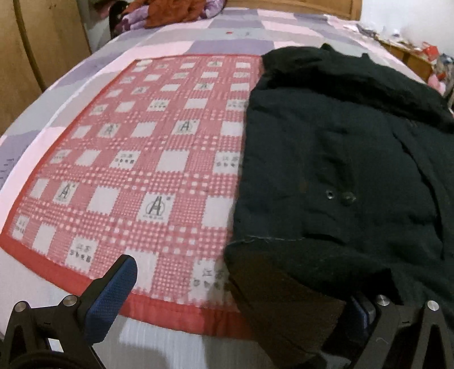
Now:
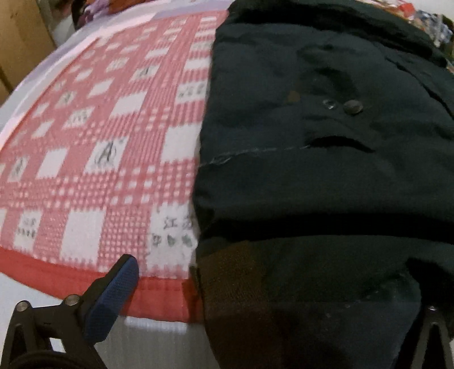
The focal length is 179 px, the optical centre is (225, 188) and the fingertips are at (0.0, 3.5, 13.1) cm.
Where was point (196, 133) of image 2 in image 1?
[229, 207]
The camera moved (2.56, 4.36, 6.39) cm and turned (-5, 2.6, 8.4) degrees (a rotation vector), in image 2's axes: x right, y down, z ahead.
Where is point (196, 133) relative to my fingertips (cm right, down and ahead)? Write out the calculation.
Match in image 1: (229, 207)
Lens distortion: small
Corrected for the turn = (229, 207) rotated by (5, -2.6, -8.4) degrees = (222, 191)
Disparity in y = 191 - 133 = 58 px
Pixels from centre = 191 - 188 = 3 px
Depth = (focal length * move down - pixels from centre * move ahead) / disparity = (179 * 4.36 - 3 * 6.39) / 58 = (780.44 - 19.17) / 58 = 761.27 / 58 = 13.1 cm
Right of the camera ~ -2.3 cm
Down from the camera ~ -4.2 cm
Offset = (right, down, depth) - fingertips = (-2.3, -4.2, 13.1) - (0.0, 3.5, 13.1) = (-2.3, -7.7, 0.0) cm
Between the fingers? no
